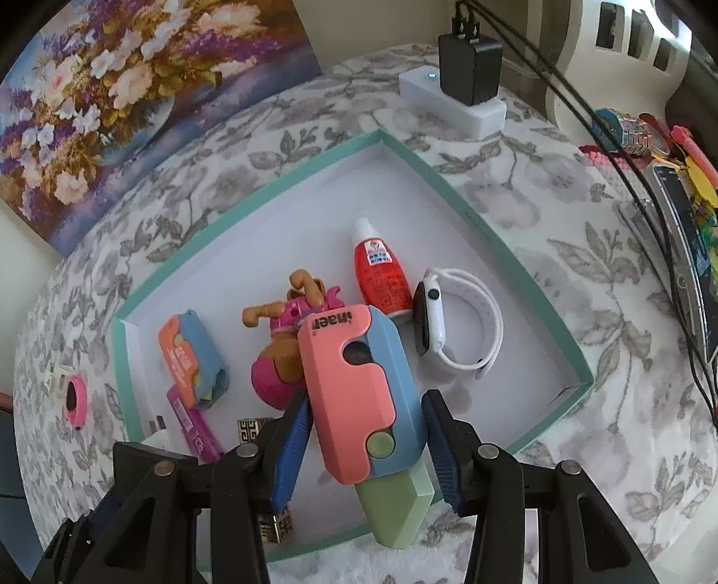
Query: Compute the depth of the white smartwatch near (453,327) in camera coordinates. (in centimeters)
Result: 16.6 centimeters
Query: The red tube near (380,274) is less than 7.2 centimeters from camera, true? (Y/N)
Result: N
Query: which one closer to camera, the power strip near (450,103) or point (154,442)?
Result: Point (154,442)
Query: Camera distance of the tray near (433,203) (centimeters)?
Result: 20.2 centimeters
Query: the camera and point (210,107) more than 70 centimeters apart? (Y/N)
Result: N
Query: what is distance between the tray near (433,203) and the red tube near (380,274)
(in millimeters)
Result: 78 millimeters
